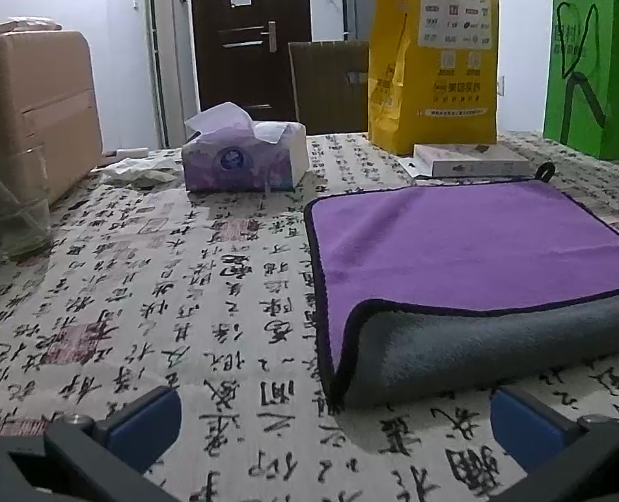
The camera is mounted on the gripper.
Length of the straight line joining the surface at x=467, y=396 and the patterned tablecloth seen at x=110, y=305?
10.1 in
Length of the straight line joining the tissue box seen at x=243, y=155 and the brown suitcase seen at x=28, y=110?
10.5 in
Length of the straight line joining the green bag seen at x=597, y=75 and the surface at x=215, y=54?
176.7 in
